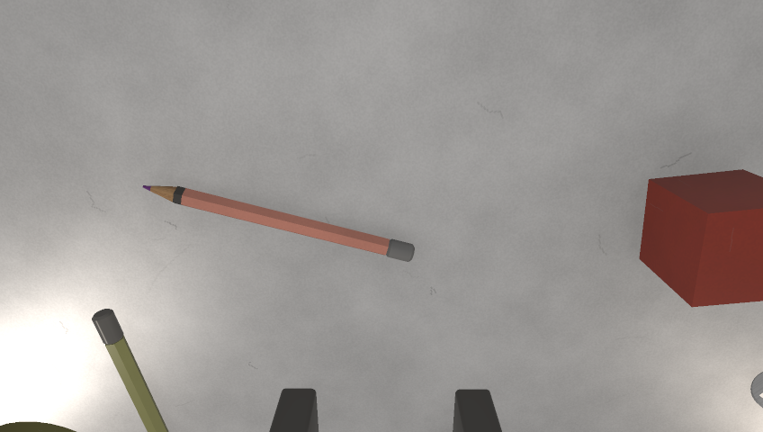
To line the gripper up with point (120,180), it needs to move 3.9 inches to the left.
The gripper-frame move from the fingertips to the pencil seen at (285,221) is 1.5 inches to the left, 1.3 inches up and 2.3 inches forward.
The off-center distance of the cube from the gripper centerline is 3.9 inches to the right.
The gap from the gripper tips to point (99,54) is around 5.8 inches.
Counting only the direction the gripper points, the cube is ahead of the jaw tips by 1.2 inches.
